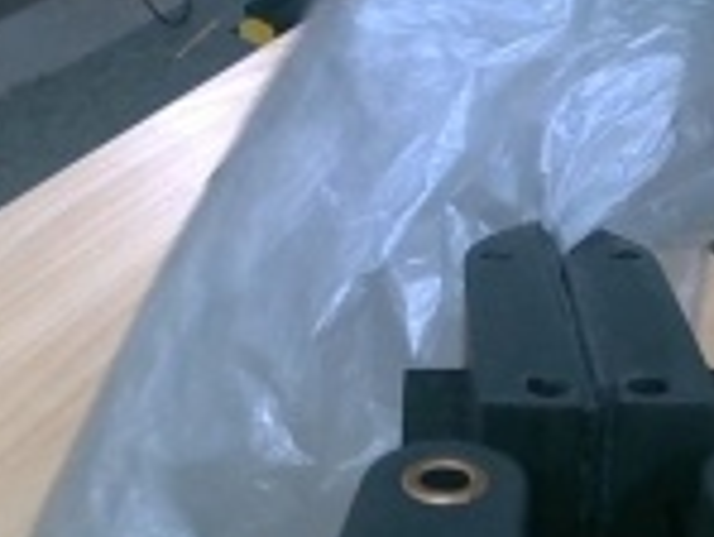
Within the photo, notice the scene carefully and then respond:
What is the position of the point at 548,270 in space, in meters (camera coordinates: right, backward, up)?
(0.020, -0.105, 0.000)

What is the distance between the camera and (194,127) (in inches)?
21.42

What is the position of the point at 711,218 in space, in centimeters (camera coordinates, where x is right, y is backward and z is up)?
(4.9, -13.9, 0.7)

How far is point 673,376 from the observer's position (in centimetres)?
8.2

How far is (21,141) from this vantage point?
59.67 inches

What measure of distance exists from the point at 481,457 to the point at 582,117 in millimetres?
77

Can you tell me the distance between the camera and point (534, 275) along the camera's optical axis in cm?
10.3

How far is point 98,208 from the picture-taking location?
0.51 meters

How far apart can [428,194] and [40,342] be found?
343 millimetres

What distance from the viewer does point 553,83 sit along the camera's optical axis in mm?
144

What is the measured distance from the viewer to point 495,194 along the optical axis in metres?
0.14

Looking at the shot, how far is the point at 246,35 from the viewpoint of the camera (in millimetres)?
1652

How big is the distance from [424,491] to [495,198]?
0.230 ft

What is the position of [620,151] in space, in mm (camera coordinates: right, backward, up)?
(35, -135, 16)

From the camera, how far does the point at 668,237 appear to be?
13.4 cm
